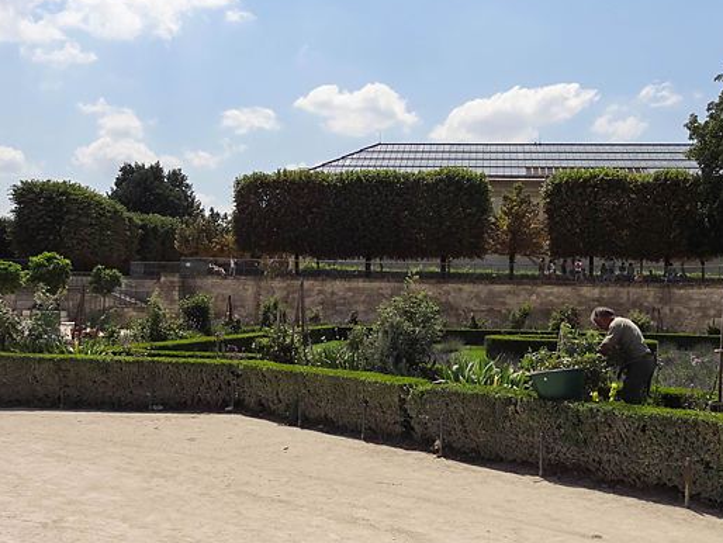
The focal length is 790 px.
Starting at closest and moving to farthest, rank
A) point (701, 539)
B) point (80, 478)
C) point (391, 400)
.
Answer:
1. point (701, 539)
2. point (80, 478)
3. point (391, 400)

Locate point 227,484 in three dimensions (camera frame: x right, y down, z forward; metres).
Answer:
(-1.40, 2.22, 8.32)

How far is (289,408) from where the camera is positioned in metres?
12.6

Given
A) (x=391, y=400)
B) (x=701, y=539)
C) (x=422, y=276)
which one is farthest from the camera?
(x=422, y=276)

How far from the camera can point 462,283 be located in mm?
34209

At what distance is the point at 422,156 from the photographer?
67244 mm

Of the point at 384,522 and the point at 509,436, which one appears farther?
the point at 509,436

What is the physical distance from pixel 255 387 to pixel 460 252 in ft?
84.2

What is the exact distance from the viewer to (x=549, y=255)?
38909 mm

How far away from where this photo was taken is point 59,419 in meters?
12.5

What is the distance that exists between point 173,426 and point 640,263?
29.2m

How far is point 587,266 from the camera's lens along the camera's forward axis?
40.3m

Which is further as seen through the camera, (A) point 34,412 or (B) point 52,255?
(B) point 52,255

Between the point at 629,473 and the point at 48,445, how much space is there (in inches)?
278

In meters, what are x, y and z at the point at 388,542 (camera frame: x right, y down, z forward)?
(0.22, 2.19, 6.39)

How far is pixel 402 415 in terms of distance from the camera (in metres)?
10.7

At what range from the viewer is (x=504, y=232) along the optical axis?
130 feet

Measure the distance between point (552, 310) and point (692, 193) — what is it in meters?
9.23

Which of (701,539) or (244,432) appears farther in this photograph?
(244,432)

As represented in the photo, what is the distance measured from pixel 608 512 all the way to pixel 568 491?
2.66ft

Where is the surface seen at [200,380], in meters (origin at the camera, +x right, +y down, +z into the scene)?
(-2.78, 1.88, 13.84)

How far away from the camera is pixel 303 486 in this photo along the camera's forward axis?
832 cm

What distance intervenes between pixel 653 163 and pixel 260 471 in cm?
6060
